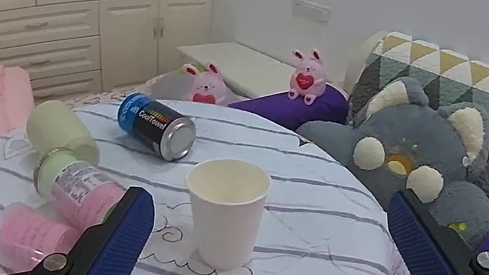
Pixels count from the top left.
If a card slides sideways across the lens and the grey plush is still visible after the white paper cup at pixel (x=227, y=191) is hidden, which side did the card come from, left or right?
left
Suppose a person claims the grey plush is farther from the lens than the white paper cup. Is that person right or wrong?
right
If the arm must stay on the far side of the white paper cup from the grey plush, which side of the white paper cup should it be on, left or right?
left
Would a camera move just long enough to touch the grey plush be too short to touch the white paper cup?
no
